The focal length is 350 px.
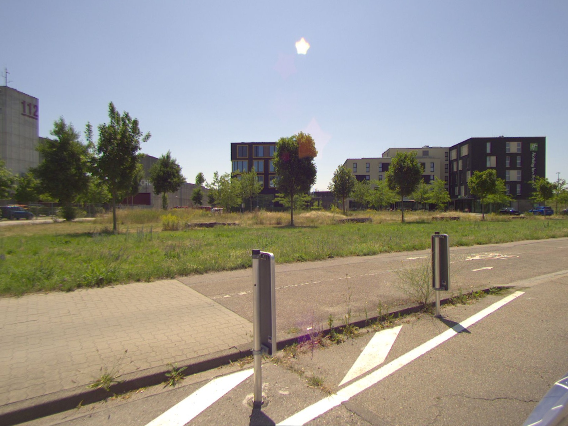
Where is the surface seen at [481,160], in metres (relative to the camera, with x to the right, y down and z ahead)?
(43.45, -10.96, 77.32)

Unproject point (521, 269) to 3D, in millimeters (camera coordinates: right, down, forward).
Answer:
(5366, 1242, 7994)

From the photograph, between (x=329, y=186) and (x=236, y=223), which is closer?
(x=236, y=223)

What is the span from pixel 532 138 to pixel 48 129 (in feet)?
289

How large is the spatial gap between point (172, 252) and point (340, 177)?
38.2 m

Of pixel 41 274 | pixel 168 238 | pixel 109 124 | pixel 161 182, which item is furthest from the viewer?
pixel 161 182

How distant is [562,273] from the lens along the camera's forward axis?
795cm

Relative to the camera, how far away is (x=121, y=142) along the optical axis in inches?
756

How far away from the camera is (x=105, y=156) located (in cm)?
1875

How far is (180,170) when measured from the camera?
54.9 meters

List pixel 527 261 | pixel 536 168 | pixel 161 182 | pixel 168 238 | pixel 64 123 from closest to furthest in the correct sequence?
pixel 527 261 < pixel 168 238 < pixel 64 123 < pixel 161 182 < pixel 536 168

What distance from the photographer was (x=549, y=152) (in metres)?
76.2

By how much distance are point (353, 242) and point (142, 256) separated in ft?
23.0

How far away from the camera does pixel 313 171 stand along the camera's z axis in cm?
2633

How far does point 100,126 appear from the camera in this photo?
61.5 feet

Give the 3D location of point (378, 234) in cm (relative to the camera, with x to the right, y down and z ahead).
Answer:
(448, 96, 1674)

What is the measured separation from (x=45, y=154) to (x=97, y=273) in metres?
31.4

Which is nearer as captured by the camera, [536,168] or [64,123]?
[64,123]

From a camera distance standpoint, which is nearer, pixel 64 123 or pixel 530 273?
pixel 530 273

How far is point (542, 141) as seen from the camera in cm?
7636

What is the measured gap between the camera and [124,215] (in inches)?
1156

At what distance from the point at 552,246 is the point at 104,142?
20.5 meters

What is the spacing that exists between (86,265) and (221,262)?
2827 mm
